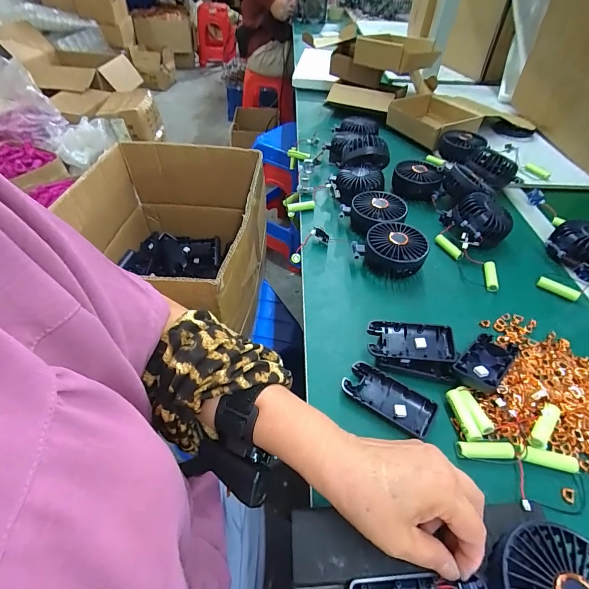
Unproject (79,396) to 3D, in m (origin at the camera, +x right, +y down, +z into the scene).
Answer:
(-0.113, 0.054, 0.180)

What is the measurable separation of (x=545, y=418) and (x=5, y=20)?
2931 millimetres

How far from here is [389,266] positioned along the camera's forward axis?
1.595 ft

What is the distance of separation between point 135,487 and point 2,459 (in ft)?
0.220

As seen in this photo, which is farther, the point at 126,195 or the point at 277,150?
the point at 277,150

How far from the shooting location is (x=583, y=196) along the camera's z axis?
70.2 centimetres

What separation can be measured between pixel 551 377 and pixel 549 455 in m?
0.099

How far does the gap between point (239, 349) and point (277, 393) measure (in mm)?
47

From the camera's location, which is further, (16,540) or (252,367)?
(252,367)

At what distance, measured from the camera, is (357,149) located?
60.6 centimetres

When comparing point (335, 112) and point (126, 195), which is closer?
point (126, 195)

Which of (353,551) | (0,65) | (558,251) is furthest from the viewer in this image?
(0,65)

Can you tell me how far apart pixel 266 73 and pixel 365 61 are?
4.342 feet

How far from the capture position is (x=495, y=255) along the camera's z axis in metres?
0.534

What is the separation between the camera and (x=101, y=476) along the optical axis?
0.173 metres

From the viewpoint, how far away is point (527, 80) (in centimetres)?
83.1

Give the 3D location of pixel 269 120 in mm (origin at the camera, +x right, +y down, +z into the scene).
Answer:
(-146, -1030, 2028)

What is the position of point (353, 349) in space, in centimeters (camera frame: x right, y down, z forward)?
(7.0, 6.5, 40.5)

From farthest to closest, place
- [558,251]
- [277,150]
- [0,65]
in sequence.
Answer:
[0,65]
[277,150]
[558,251]

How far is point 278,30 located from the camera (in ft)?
5.625

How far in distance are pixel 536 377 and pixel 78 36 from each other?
2.895 meters

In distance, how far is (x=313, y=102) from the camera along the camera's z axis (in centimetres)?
94.9

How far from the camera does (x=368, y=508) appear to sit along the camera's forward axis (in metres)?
0.223
